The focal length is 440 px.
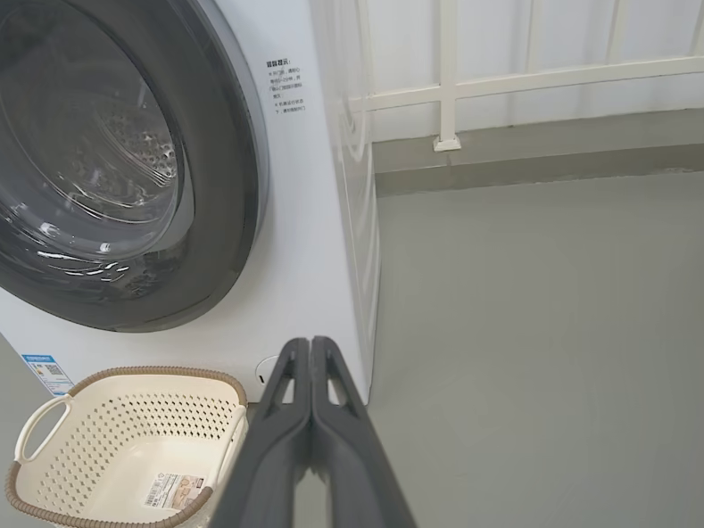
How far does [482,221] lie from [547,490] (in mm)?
640

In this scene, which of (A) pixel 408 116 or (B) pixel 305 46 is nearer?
(B) pixel 305 46

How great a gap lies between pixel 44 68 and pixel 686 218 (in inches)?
44.51

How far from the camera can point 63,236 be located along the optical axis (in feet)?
1.681

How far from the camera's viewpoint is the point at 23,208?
0.498m

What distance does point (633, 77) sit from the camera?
111.6 centimetres

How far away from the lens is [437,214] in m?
1.095

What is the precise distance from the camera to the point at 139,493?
1.816 ft

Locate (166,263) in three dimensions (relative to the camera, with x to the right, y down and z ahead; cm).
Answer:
(-20.8, -0.1, 47.1)

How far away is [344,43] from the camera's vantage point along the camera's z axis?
1.632 feet

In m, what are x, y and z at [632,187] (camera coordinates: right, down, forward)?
(0.646, -0.177, 1.105)

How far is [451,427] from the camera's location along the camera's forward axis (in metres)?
0.600

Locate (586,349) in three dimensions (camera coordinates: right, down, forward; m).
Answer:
(0.345, 0.127, 0.694)

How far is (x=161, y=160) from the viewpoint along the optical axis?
1.473 ft

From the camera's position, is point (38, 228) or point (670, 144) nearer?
point (38, 228)

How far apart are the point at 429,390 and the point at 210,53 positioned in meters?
0.525

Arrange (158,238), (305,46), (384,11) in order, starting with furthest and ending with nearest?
(384,11)
(158,238)
(305,46)

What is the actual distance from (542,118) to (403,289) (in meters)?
0.755

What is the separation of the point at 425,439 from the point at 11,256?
577 mm

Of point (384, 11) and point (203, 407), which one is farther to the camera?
point (384, 11)

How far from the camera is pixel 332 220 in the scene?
0.449 meters

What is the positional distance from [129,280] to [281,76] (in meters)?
0.294

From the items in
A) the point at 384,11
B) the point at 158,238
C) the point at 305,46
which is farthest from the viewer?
the point at 384,11
